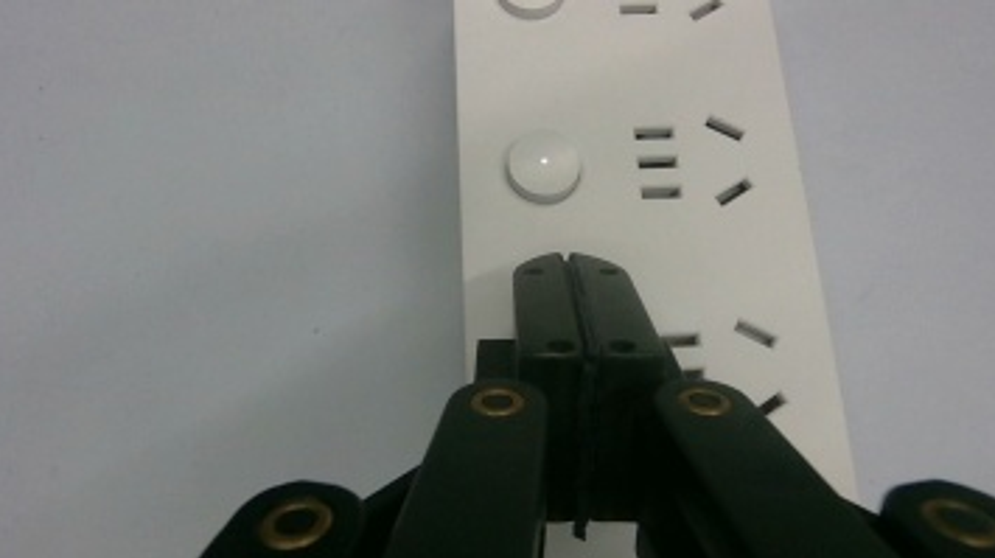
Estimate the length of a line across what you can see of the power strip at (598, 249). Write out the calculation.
Real span: about 6.8 cm
Edges: (463, 254), (810, 242)
Apparent span = sqrt((810 - 463)^2 + (254 - 242)^2) = 347 px
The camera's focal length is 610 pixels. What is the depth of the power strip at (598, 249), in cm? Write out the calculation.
Depth = focal length * real span / apparent span = 610 * 6.8 / 347 = 12.0 cm
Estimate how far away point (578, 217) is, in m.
0.12
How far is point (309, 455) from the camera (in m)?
0.14
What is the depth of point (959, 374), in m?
0.14
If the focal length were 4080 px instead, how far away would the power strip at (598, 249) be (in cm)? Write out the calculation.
Depth = focal length * real span / apparent span = 4080 * 6.8 / 347 = 80.0 cm
